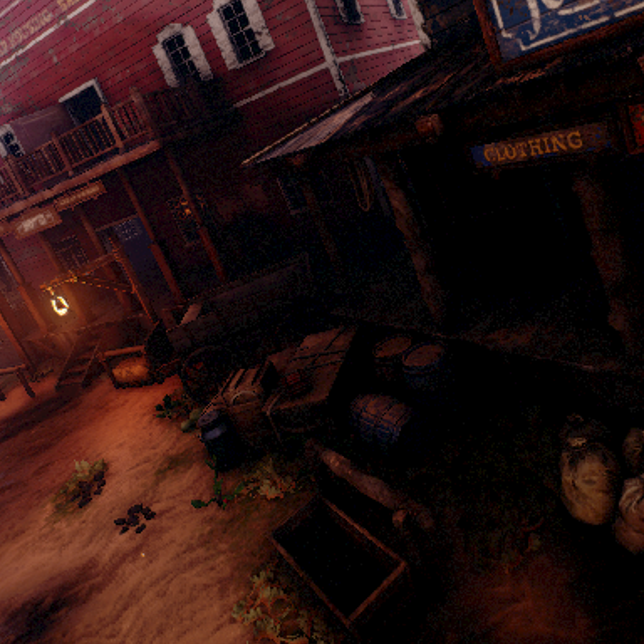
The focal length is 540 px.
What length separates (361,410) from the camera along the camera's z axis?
269 inches

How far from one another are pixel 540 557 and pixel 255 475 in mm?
3771

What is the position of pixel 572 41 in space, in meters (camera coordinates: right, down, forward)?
(1.75, -1.96, 3.44)

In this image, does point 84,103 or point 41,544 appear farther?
point 84,103

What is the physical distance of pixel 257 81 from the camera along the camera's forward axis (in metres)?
12.8

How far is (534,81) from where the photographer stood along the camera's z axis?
3.55m

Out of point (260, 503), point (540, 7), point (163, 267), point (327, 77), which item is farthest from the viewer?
point (163, 267)

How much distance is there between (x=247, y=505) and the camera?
7107 millimetres

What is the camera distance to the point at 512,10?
3.68 m

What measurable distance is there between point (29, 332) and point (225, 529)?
573 inches

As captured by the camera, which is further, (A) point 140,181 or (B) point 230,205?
(A) point 140,181

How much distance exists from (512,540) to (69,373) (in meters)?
12.9

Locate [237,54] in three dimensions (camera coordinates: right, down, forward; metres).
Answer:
(-2.11, -6.72, 12.66)

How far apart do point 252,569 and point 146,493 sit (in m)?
2.88

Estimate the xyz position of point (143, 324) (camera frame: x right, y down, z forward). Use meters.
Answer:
(-4.76, -0.04, 14.65)

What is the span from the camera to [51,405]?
13892 mm

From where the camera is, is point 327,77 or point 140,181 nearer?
point 327,77

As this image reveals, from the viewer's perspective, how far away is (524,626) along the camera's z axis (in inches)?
174

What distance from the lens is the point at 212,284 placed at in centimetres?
1440

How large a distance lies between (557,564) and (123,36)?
1519 cm

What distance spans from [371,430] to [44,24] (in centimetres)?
1539

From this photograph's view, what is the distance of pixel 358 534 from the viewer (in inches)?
208

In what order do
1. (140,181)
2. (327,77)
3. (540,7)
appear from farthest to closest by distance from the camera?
(140,181), (327,77), (540,7)
